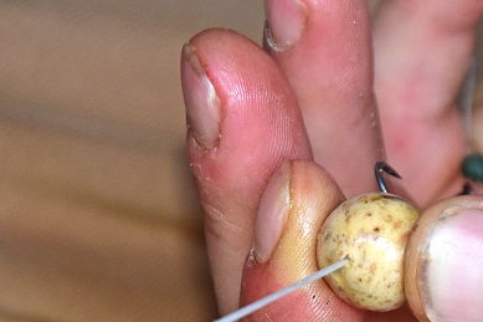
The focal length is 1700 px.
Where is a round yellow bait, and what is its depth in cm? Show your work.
Position in the image: (369, 249)
Edge pixels: (365, 308), (371, 193)
Size in pixels = √((371 - 365)² + (308 - 193)²) = 115 px
True size ≈ 1.6 cm
Depth = focal length · true size / size in pixels = 1700 · 1.6 / 115 = 23.7 cm
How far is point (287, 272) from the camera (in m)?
0.24
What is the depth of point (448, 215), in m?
0.22
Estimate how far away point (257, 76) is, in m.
0.24
